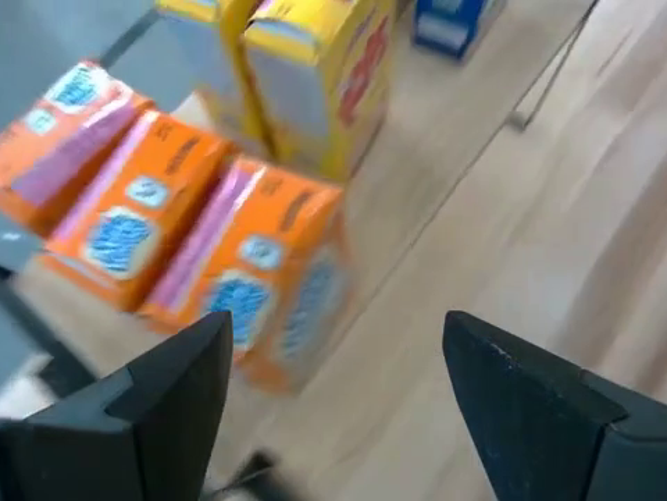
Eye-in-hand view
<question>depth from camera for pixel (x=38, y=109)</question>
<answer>It's roughly 16.9 cm from the lens.</answer>
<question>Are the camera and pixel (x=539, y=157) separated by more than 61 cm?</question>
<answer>no</answer>
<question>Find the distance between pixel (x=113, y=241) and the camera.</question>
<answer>About 14.4 cm.</answer>
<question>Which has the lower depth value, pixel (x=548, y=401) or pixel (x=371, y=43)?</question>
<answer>I'd say pixel (x=548, y=401).</answer>
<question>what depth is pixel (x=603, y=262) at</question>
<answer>Estimated at 41.0 cm.</answer>
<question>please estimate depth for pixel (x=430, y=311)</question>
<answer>Estimated at 40.6 cm.</answer>
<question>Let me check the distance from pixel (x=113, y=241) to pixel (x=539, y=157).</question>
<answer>Just about 42.0 cm.</answer>
